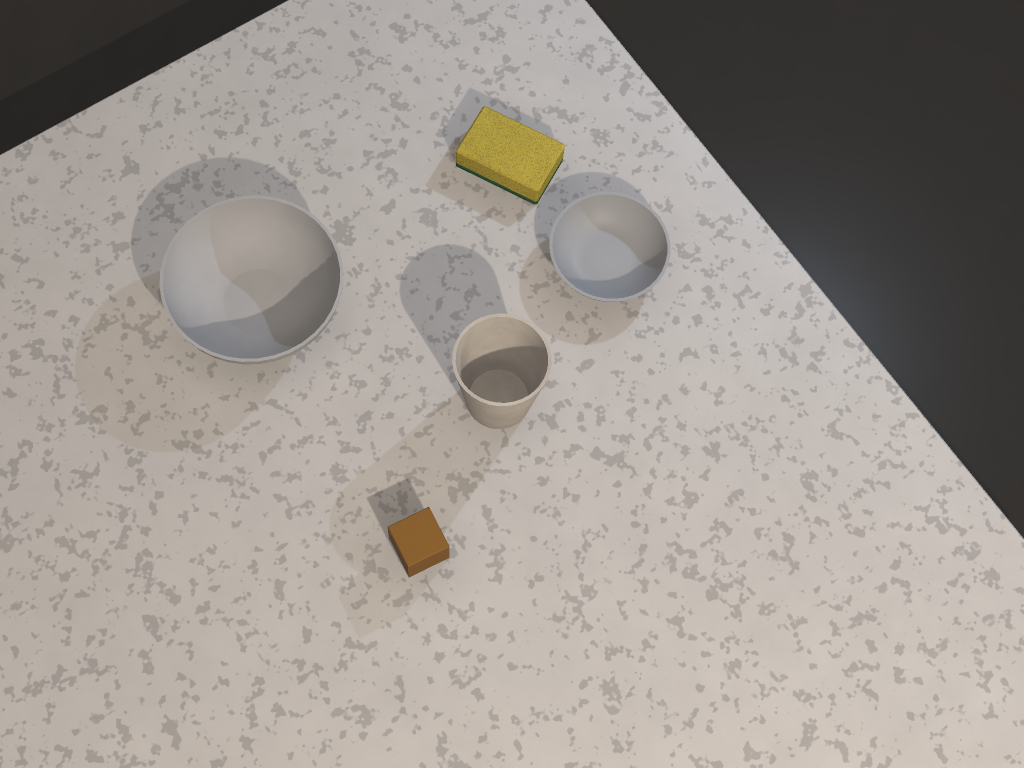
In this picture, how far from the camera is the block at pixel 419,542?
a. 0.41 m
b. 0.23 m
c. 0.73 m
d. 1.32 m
d. 1.32 m
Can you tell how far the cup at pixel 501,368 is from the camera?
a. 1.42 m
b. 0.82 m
a. 1.42 m
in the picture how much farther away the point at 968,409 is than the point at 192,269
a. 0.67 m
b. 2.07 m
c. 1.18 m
a. 0.67 m
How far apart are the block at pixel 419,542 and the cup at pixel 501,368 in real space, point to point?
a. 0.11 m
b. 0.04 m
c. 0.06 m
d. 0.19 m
d. 0.19 m
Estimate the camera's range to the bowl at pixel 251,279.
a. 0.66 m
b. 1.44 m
b. 1.44 m
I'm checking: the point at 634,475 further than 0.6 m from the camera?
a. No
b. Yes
b. Yes
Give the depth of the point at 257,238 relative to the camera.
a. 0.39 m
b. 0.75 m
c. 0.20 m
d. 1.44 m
d. 1.44 m
